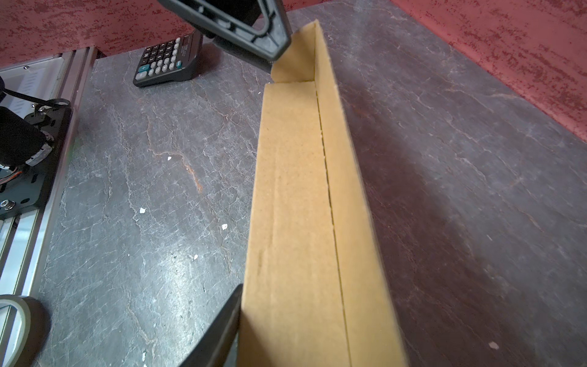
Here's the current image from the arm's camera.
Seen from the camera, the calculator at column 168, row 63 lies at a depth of 39.7cm.
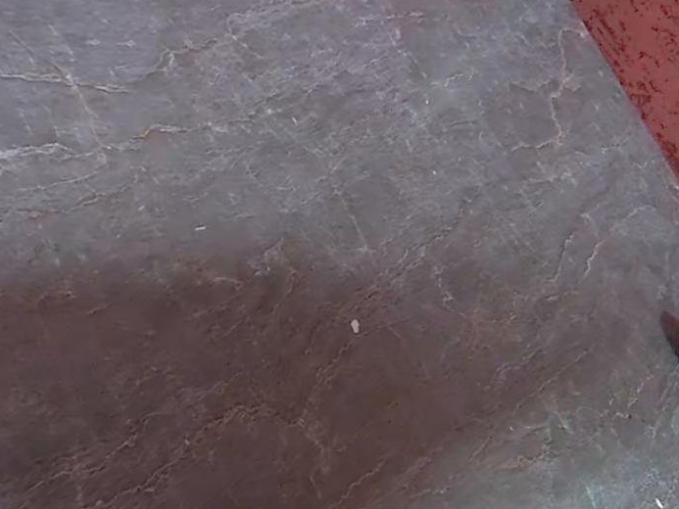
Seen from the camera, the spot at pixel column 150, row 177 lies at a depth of 33.2cm.
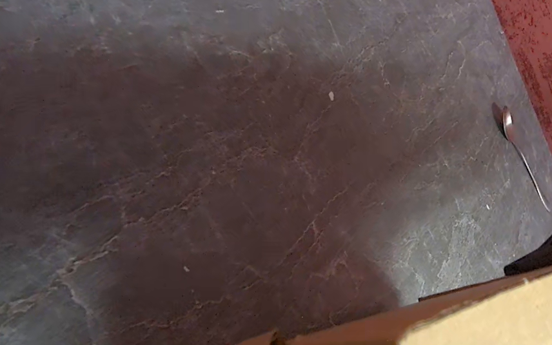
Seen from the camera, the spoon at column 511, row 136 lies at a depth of 53.0cm.
